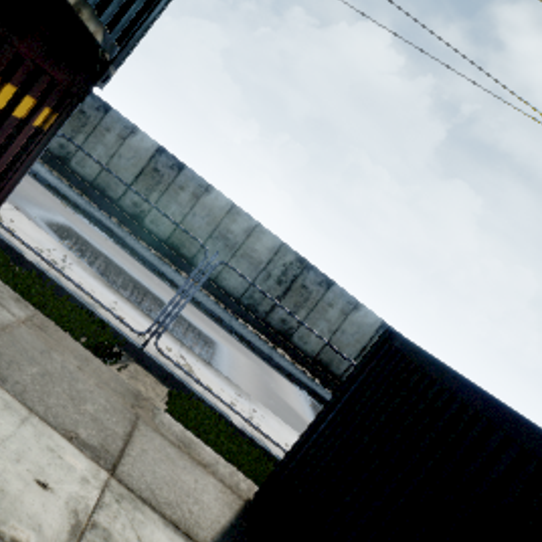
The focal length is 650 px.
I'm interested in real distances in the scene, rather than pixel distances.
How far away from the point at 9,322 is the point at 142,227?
1688 cm

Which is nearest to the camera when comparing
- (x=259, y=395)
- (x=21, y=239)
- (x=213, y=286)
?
(x=21, y=239)

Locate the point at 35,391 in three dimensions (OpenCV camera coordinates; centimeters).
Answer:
(-262, 131, 705)

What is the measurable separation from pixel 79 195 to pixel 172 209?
3604 mm

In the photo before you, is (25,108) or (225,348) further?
(225,348)

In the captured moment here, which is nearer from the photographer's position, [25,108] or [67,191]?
[25,108]

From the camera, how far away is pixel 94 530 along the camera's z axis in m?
5.62

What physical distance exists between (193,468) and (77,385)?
1.84 m

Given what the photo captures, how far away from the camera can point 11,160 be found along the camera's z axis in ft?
15.4

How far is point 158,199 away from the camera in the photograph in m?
24.8

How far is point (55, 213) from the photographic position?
60.4 ft

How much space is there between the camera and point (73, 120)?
79.8 feet

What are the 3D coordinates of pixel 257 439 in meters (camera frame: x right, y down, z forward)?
(-0.29, 3.01, 12.00)

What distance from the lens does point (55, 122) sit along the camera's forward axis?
4840 millimetres

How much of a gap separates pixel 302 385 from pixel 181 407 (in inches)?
496

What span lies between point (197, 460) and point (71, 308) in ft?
12.1

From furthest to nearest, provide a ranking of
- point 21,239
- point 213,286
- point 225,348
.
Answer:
1. point 213,286
2. point 225,348
3. point 21,239

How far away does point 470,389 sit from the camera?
6.06 meters

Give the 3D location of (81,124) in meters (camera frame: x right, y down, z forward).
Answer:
(-7.44, -5.75, 24.34)

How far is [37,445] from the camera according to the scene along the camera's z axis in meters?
6.11

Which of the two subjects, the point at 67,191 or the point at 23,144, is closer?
the point at 23,144

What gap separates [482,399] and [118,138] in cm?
2122

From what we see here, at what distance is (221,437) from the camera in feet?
34.6
